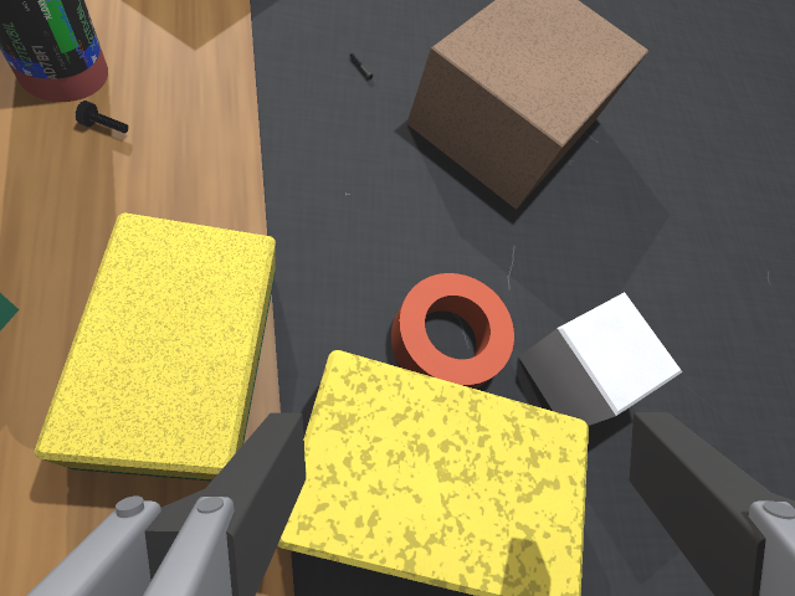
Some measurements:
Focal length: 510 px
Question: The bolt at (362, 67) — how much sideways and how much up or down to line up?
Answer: Depth aside, aligning with the bolt at (362, 67) needs a move of 51 mm left and 147 mm up.

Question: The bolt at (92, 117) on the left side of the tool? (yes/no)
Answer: Yes.

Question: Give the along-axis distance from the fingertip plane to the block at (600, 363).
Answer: Along the tool axis, the block at (600, 363) sits beyond the tool tip by 84 mm.

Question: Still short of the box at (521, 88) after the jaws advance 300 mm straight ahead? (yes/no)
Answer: No.

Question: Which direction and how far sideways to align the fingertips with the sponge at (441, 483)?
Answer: The left/right displacement of the sponge at (441, 483) relative to the tool tip is 5 mm left.

